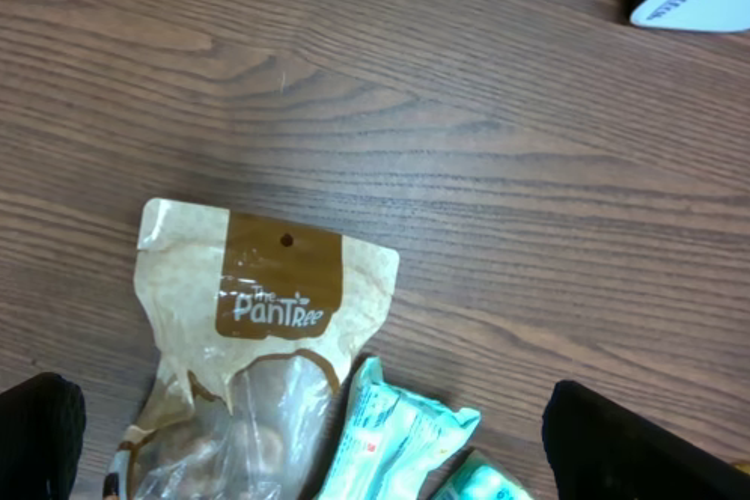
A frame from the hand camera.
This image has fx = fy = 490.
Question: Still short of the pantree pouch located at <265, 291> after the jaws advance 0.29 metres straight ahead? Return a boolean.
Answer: false

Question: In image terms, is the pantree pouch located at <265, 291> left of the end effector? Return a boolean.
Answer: true

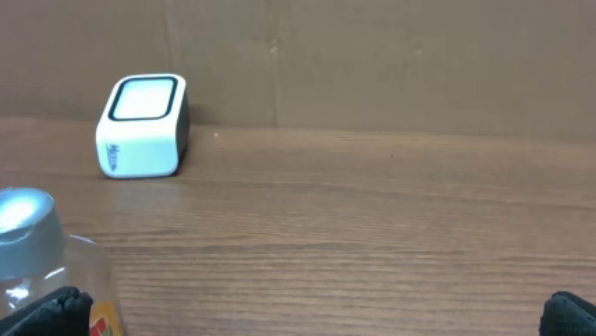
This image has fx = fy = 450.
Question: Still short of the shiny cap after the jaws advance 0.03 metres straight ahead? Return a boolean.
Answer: true

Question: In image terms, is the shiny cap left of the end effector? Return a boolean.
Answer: true

